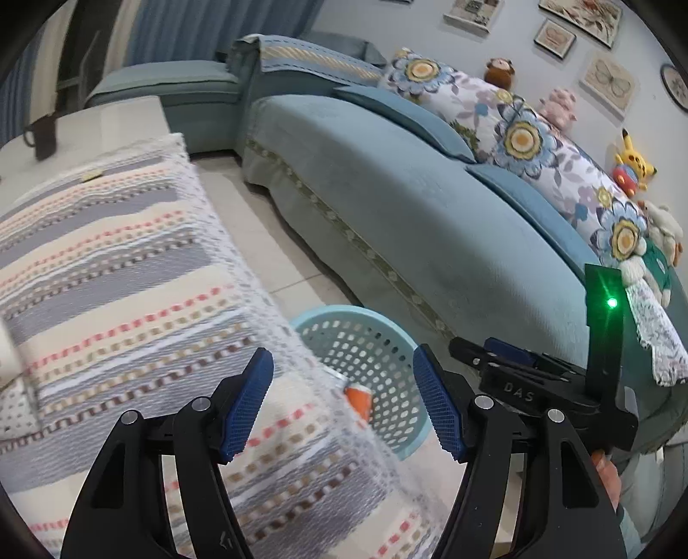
* **distance to the point at (384, 161) minus distance to the point at (209, 353):** 0.410 metres
* **the point at (459, 222) distance from lens:** 0.501 metres
* **the point at (224, 112) z-depth:** 0.913 metres
* **camera-to-point at (538, 122) distance:** 0.683 metres
* **the point at (330, 442) depth from viewpoint:** 0.163 metres
* **camera range to the point at (151, 164):** 0.289 metres
